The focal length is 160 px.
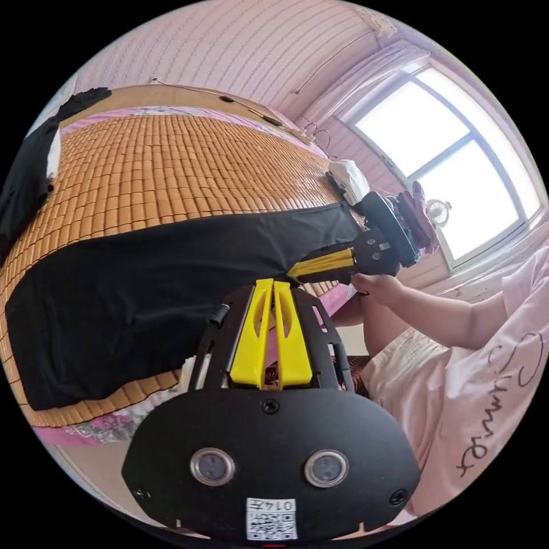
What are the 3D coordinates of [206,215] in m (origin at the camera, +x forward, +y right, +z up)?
(0.271, -0.130, 0.120)

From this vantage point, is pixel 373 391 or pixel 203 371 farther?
pixel 373 391

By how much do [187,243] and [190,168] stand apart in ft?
0.75

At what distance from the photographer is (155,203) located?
222 mm

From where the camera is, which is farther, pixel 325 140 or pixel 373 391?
pixel 325 140

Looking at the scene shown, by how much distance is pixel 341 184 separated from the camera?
0.69 meters

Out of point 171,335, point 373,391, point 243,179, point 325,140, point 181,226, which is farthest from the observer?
point 325,140

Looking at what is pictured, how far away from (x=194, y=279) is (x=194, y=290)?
0.67 inches

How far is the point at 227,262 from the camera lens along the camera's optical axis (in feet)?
0.83

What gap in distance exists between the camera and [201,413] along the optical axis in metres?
0.04

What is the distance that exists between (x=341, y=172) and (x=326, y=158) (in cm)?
58.7

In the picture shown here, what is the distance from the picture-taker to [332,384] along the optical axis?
0.06 metres

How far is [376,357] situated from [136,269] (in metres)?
0.53

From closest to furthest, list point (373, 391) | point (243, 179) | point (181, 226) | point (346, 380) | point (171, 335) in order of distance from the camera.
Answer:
point (346, 380) < point (171, 335) < point (181, 226) < point (373, 391) < point (243, 179)

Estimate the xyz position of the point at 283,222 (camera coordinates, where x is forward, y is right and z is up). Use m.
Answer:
(0.378, 0.019, 0.139)

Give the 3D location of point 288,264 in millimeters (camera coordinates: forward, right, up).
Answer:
(326, 26, 31)

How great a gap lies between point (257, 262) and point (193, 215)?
0.482 ft

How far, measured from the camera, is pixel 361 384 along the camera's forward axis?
0.33 m

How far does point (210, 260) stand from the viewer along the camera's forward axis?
236 millimetres

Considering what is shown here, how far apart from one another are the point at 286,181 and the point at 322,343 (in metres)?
0.56

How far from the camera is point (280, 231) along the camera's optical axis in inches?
14.11

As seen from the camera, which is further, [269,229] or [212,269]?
[269,229]

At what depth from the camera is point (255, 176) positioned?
1.363ft
